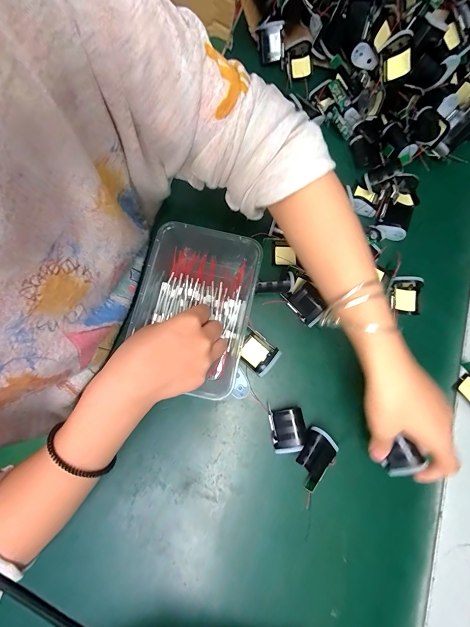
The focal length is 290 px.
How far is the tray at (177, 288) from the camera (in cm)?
31.7
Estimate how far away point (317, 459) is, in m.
0.286
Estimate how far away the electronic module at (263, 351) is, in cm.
33.0
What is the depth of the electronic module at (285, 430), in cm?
31.2
